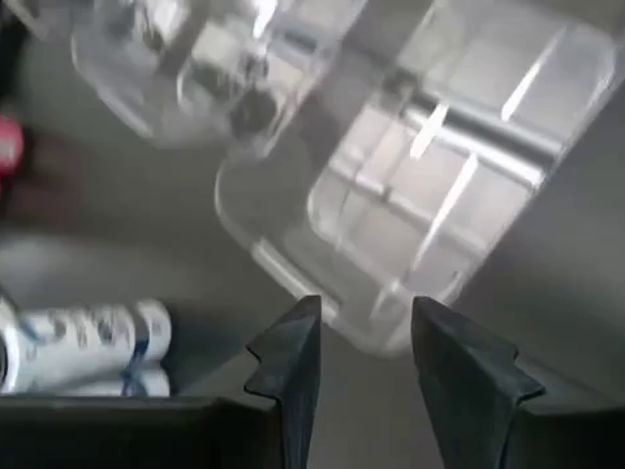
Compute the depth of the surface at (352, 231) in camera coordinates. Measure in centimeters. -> The camera sees the surface at (352, 231) at a depth of 35.0 cm.
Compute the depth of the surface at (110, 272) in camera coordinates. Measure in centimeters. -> The camera sees the surface at (110, 272) at a depth of 47.3 cm.
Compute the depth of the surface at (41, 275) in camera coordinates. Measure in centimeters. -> The camera sees the surface at (41, 275) at a depth of 52.6 cm.
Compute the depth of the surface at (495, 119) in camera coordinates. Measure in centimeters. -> The camera sees the surface at (495, 119) at a depth of 30.6 cm.
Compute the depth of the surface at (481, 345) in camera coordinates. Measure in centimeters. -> The camera sees the surface at (481, 345) at a depth of 7.5 cm.
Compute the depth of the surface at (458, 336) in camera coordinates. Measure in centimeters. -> The camera sees the surface at (458, 336) at a depth of 8.0 cm.
